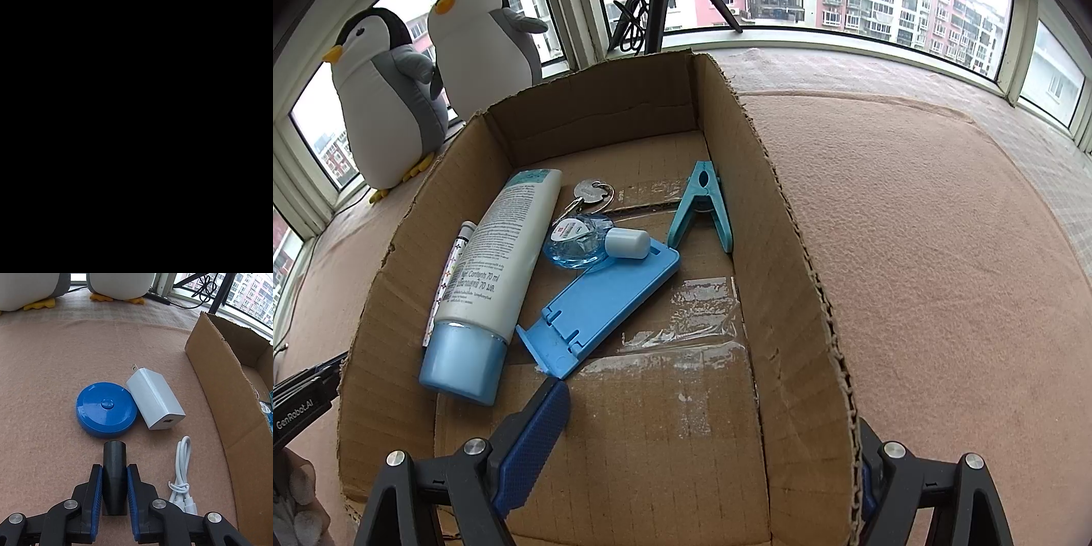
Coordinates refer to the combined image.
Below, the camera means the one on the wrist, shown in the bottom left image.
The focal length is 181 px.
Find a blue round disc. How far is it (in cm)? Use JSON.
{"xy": [106, 410], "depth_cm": 13.7}
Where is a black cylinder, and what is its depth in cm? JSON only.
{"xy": [114, 463], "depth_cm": 11.8}
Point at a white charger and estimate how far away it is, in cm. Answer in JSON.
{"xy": [155, 401], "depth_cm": 12.9}
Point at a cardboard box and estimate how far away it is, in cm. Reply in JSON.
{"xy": [221, 416], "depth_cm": 15.3}
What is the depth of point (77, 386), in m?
0.161
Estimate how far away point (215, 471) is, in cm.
13.9
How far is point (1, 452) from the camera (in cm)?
12.0
